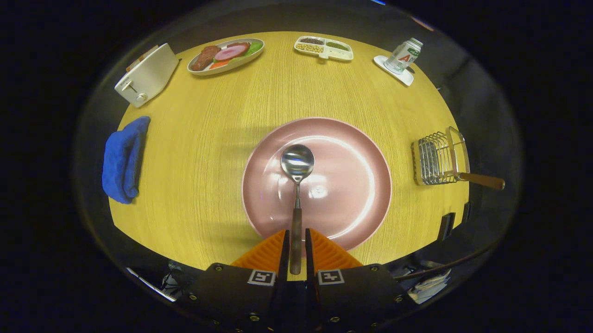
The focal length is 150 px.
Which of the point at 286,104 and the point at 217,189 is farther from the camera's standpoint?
the point at 286,104

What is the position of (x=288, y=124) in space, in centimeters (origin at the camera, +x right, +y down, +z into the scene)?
(-1.5, -6.4, 18.0)

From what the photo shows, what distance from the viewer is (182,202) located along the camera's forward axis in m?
0.168

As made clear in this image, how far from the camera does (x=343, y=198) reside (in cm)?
19.7

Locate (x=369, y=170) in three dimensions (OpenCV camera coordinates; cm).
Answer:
(10.2, 0.3, 20.8)

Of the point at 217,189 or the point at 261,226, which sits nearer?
the point at 261,226

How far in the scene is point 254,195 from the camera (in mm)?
172

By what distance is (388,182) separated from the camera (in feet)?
0.646

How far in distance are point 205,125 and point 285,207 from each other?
0.193 m

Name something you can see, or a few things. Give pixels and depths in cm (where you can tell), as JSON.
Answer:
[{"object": "divided snack tray", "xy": [323, 48]}, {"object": "spoon", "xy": [297, 180], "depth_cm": 18.5}, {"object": "white toaster", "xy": [146, 74]}, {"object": "blue cloth", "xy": [123, 158]}, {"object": "pink plate", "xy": [356, 152], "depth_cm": 20.8}, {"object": "wire cutlery holder", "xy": [433, 158]}]

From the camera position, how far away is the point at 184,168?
0.584 ft

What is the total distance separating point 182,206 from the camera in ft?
0.547

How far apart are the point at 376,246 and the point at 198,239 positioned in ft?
0.953

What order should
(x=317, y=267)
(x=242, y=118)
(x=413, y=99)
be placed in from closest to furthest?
(x=317, y=267) < (x=242, y=118) < (x=413, y=99)

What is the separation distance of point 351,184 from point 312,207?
0.066 meters

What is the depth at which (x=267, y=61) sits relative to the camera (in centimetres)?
24.2

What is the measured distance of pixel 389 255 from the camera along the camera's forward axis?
19.6 centimetres

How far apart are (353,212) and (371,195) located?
0.041m
